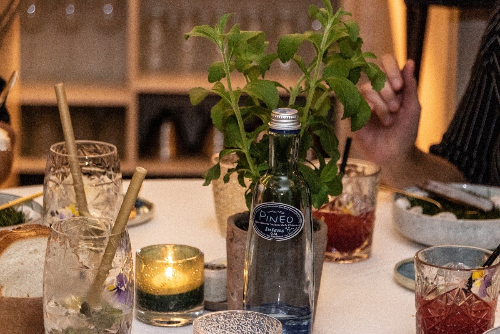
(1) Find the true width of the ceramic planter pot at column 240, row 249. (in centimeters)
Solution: About 9.4 cm.
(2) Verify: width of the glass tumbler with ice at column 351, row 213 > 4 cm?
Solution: Yes.
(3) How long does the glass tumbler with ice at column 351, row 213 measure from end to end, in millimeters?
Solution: About 118 mm.
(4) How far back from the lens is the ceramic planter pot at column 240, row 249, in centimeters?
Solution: About 96.3 cm.
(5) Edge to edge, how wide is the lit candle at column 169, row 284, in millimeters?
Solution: About 64 mm.
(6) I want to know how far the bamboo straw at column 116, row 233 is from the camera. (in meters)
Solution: About 0.879 m.
